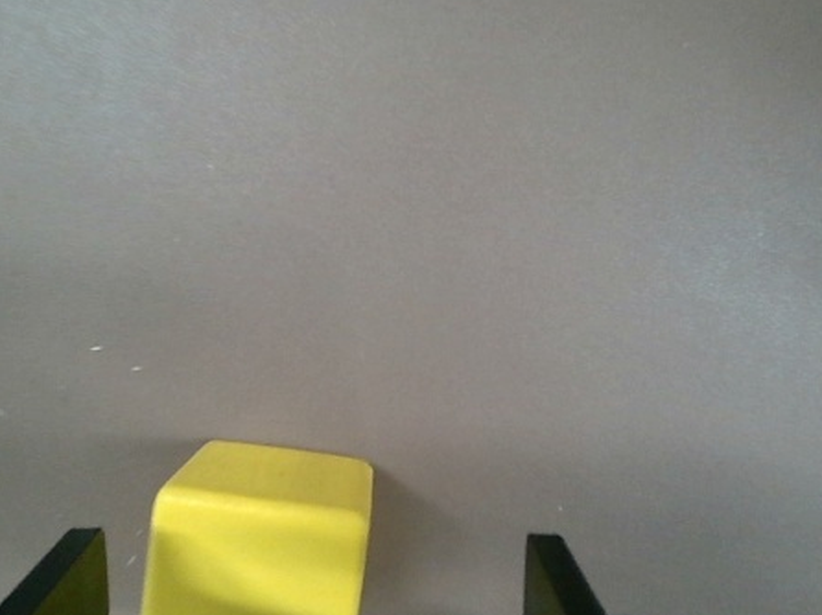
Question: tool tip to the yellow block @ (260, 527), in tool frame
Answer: 1.4cm to the left, 0.7cm up and 0.3cm back in the gripper frame.

